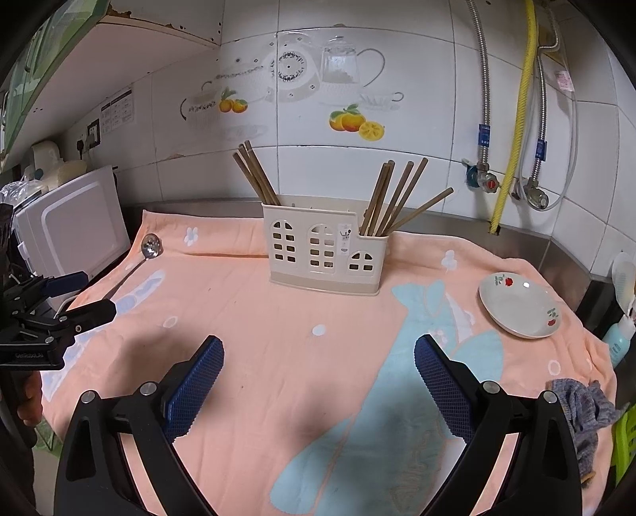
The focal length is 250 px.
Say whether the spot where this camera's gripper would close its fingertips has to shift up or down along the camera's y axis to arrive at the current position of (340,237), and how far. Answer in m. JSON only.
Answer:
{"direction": "up", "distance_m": 0.082}

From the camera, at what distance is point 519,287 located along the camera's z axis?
1.201ft

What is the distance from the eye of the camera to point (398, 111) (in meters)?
0.35

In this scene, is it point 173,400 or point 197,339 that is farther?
point 197,339

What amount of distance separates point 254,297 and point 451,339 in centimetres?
31.3

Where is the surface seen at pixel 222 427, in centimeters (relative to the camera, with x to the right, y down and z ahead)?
(-9.9, 16.5, 20.3)

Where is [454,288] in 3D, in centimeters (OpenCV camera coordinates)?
(25.8, 3.5, 40.8)

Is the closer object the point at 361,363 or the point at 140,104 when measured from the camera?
the point at 361,363

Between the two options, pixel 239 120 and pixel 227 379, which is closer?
pixel 227 379

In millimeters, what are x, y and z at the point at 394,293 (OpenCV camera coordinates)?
(131, 41, 403)

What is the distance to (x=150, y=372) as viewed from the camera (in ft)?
0.81

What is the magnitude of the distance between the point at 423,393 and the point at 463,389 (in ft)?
0.69

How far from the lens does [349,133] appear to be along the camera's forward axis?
38.7 cm

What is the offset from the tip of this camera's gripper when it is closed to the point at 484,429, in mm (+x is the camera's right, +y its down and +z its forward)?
(47, 10, -82)

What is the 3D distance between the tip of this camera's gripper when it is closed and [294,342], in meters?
0.20

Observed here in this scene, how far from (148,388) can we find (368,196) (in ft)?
1.47

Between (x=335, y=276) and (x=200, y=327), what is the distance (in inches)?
8.75

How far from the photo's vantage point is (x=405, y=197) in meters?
0.30

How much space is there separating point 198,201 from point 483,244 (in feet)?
2.01

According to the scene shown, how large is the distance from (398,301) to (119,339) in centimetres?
46.4

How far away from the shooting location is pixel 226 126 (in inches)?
15.99

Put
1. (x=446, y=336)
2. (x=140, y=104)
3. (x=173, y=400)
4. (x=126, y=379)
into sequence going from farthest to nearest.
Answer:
1. (x=140, y=104)
2. (x=446, y=336)
3. (x=126, y=379)
4. (x=173, y=400)

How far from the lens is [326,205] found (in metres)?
0.39

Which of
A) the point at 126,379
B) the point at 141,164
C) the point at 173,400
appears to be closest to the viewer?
the point at 173,400

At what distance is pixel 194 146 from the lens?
1.430ft

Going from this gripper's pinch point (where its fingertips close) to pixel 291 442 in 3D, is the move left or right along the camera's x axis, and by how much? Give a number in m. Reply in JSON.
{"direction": "left", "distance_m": 0.027}

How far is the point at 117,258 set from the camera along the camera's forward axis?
1.577ft
